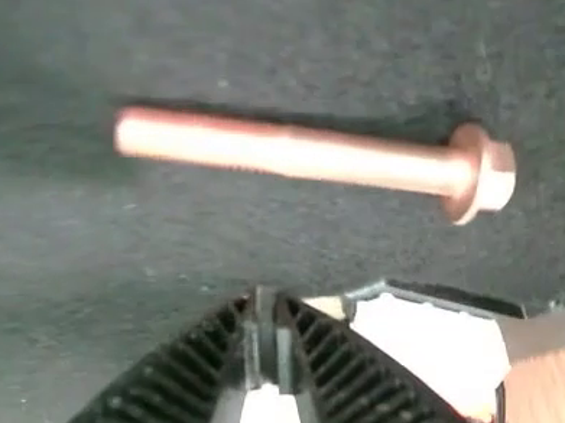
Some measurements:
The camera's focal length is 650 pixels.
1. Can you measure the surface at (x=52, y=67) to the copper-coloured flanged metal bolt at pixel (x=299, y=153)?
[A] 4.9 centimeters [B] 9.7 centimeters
A
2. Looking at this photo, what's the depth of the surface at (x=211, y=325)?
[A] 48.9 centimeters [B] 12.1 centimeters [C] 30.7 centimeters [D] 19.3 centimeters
B
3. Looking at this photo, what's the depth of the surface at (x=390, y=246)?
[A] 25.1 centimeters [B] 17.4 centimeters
B
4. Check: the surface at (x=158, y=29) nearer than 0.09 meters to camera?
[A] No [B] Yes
A
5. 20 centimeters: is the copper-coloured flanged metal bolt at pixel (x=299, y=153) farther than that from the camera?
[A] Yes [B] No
B
